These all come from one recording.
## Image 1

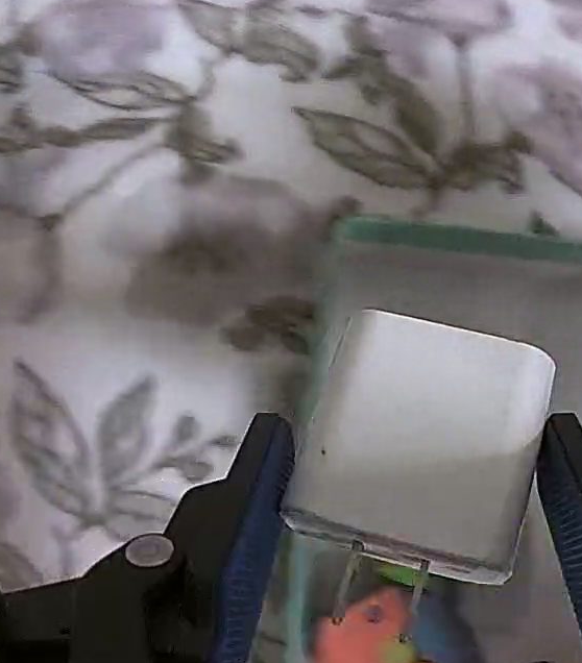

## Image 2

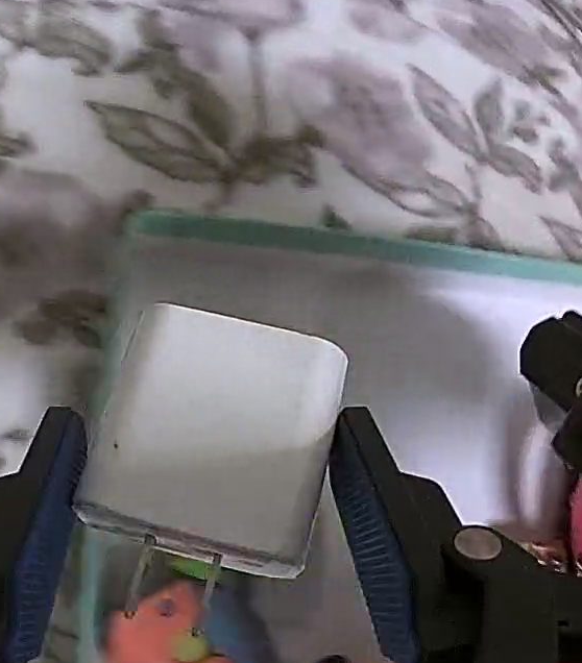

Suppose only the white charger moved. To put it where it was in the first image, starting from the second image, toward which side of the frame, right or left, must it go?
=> right
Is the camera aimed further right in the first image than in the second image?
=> no
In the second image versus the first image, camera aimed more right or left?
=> right
